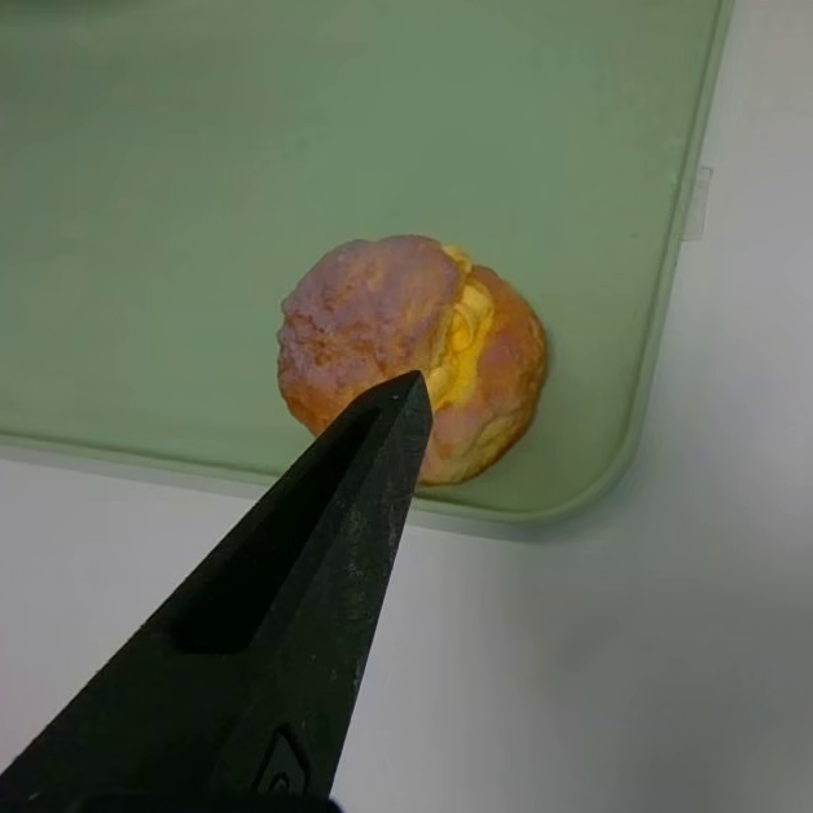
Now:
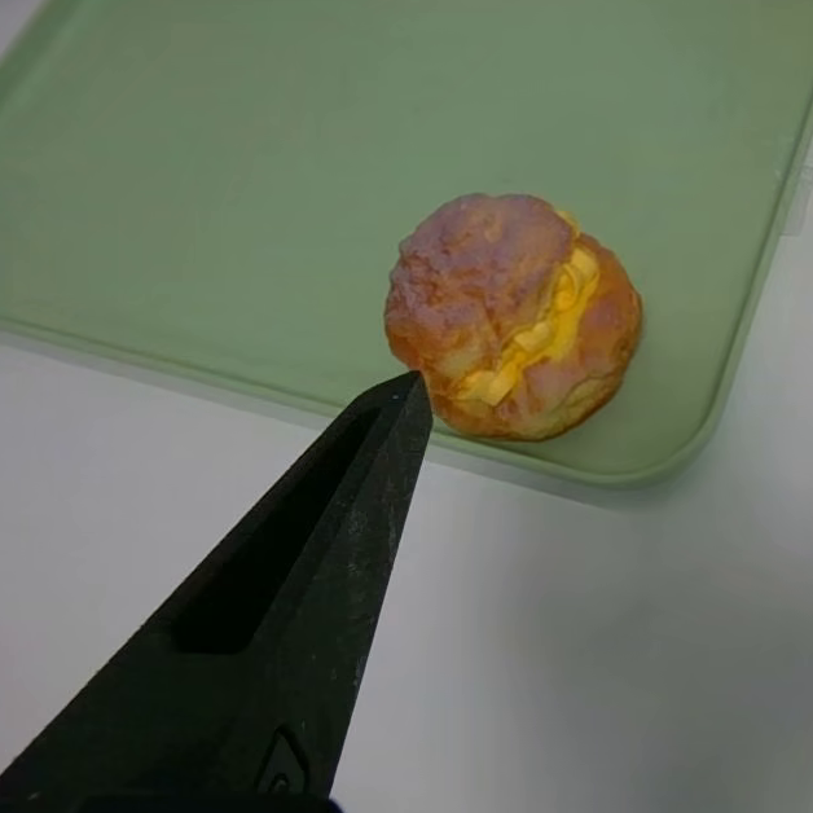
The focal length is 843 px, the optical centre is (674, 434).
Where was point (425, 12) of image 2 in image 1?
[298, 45]
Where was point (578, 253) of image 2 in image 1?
[468, 290]
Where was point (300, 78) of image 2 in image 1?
[177, 128]
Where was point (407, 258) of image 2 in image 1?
[291, 317]
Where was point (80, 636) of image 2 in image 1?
[11, 740]
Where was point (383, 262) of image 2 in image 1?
[282, 313]
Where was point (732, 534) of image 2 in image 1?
[661, 556]
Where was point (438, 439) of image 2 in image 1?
hidden
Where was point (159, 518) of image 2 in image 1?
[80, 607]
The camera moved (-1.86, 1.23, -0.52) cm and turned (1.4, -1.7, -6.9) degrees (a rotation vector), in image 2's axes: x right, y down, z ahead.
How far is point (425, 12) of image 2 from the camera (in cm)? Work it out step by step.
In image 1: (298, 45)
Lens distortion: small
With the camera's turn undone = (298, 45) rotated by (-1.4, 1.7, 6.9) degrees = (378, 34)
Shift in x = 378 − 425 = -47 px
Pixels from centre = 378 − 674 = -296 px
Depth = (focal length × move right − pixels from centre × move ahead) ÷ shift = (843 × (-1.86) − (-296) × (-0.52)) ÷ (-47) = (-1567.98 − 153.92) ÷ (-47) = -1721.9 ÷ (-47) = 36.6 cm
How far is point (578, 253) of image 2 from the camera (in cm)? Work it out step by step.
In image 1: (468, 290)
Lens distortion: small
With the camera's turn undone = (468, 290) rotated by (-1.4, 1.7, 6.9) degrees = (512, 290)
Shift in x = 512 − 578 = -66 px
Pixels from centre = 512 − 674 = -162 px
Depth = (focal length × move right − pixels from centre × move ahead) ÷ shift = (843 × (-1.86) − (-162) × (-0.52)) ÷ (-66) = (-1567.98 − 84.24) ÷ (-66) = -1652.22 ÷ (-66) = 25.0 cm
